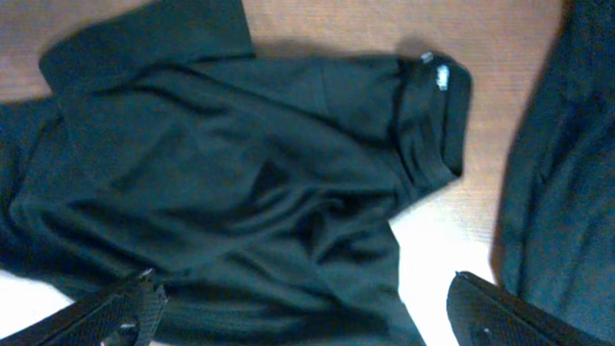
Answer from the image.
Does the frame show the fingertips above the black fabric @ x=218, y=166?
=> No.
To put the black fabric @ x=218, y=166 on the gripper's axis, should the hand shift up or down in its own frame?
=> Shift down.
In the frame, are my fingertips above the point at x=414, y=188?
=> No.
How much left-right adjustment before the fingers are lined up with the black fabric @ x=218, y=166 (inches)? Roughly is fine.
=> Something like 4 in left.
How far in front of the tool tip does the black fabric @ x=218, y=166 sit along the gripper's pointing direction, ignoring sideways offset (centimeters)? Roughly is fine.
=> Approx. 22 cm.
